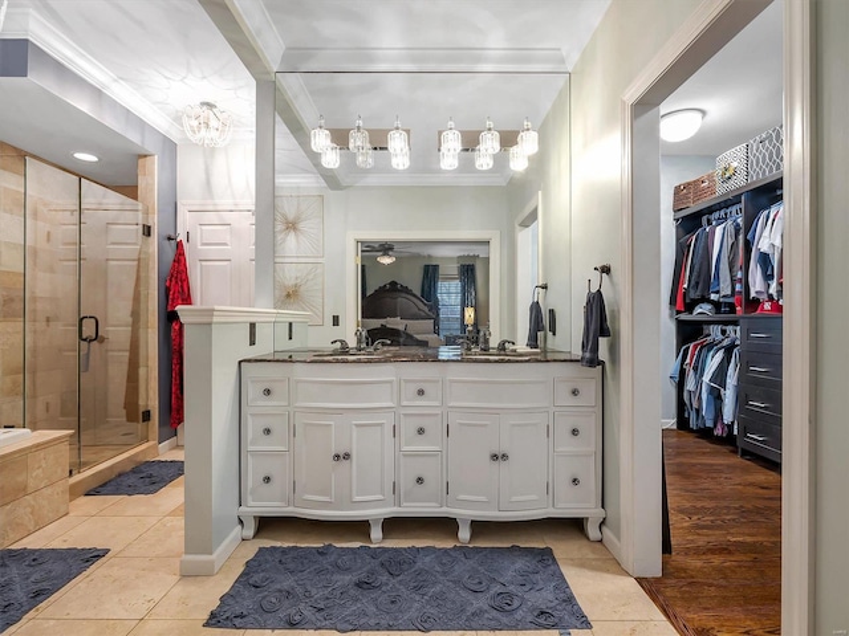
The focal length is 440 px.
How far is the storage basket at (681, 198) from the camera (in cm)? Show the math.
Endpoints: (682, 182), (682, 210)
True size ≈ 26.4 cm
Size in the image = 210 − 182 = 28 px
Depth = focal length × true size / size in the image = 440 × 26.4 / 28 = 414.9 cm
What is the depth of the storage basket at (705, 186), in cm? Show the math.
Endpoints: (713, 172), (691, 205)
True size ≈ 36.9 cm
Size in the image = √((713 − 691)² + (205 − 172)²) = 40 px
Depth = focal length × true size / size in the image = 440 × 36.9 / 40 = 405.9 cm
